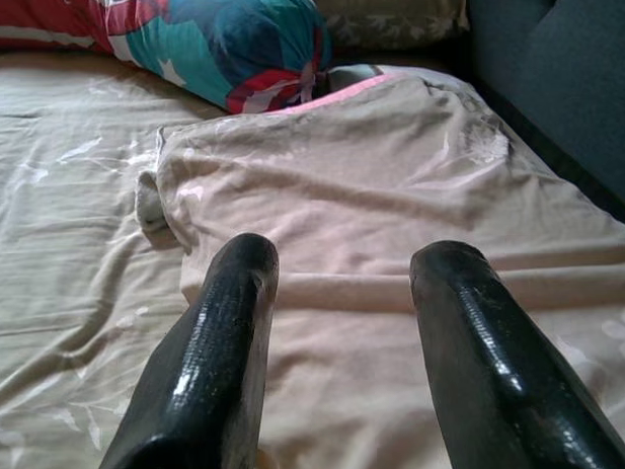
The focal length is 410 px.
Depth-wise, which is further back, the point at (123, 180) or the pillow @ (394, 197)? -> the point at (123, 180)
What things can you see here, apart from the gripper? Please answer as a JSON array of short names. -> ["patterned beige sheet", "beige cloth with a pink edge", "colourful pillow with a white star", "beige patterned pillow", "dark grey padded surface"]
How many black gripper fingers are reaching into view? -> Two fingers.
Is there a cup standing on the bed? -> No, there isn't.
